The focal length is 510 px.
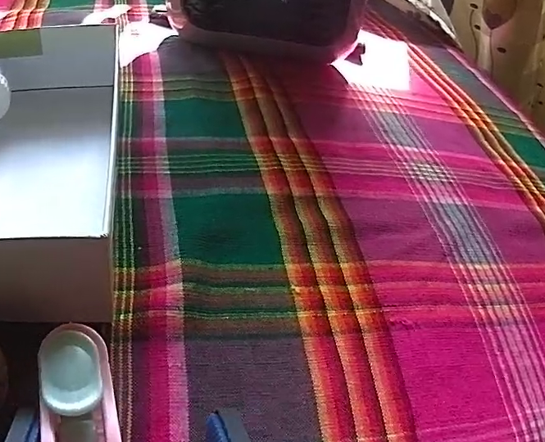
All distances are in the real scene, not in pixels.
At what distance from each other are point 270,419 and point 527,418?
0.303ft

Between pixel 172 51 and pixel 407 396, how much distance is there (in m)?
0.230

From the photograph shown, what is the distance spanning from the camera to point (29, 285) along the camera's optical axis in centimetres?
12.1

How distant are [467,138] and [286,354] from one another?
0.194 metres

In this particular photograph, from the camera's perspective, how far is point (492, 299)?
0.183 meters

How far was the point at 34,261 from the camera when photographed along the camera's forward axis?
11.6 cm

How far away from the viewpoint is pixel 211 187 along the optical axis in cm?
19.5

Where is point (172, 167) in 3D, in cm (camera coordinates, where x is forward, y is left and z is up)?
(20.1, 4.0, 2.2)

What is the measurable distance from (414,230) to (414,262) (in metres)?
0.018

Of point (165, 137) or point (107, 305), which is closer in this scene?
point (107, 305)

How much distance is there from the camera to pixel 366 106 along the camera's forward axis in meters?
0.275

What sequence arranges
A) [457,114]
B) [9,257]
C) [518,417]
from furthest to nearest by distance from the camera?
[457,114] > [518,417] > [9,257]

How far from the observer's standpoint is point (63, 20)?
0.305 meters

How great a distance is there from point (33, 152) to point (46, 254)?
0.094 meters

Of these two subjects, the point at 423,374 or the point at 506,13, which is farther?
the point at 506,13

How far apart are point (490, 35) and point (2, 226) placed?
0.421 metres

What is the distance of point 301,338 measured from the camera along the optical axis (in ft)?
0.498

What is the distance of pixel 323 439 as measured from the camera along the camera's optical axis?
0.421 feet

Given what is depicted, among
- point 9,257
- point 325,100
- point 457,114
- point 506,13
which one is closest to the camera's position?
point 9,257

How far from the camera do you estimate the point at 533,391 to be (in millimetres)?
156

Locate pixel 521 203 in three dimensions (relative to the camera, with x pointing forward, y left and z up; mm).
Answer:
(240, -131, 13)

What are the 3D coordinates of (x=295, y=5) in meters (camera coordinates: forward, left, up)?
(0.265, -0.019, 0.119)
